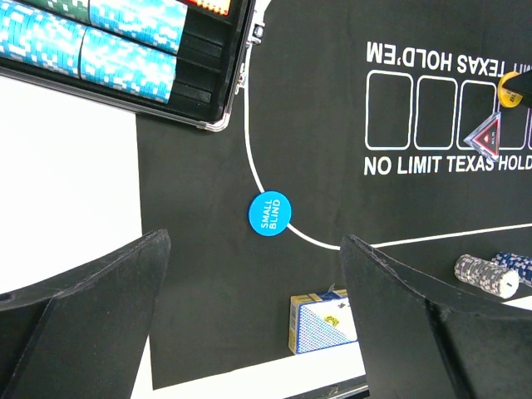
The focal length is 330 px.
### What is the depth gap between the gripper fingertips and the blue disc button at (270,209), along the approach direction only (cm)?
Around 14.1 cm to go.

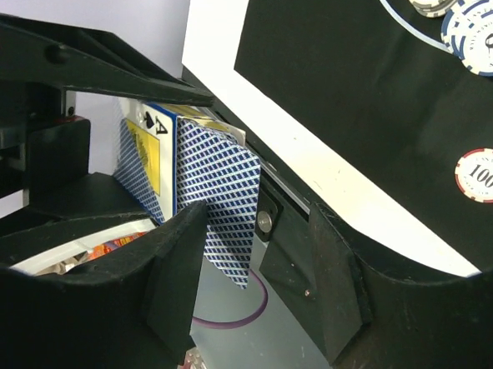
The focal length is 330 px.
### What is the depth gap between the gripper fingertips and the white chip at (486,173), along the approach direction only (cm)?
Around 6.6 cm to go.

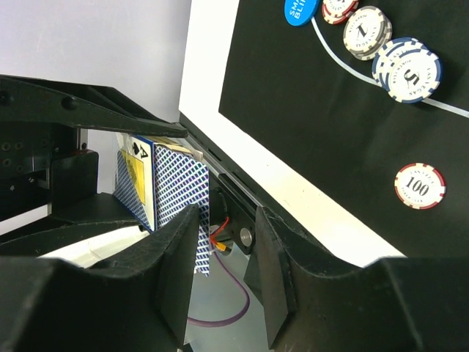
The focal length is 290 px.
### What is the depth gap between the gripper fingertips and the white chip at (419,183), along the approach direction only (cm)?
Around 6.9 cm to go.

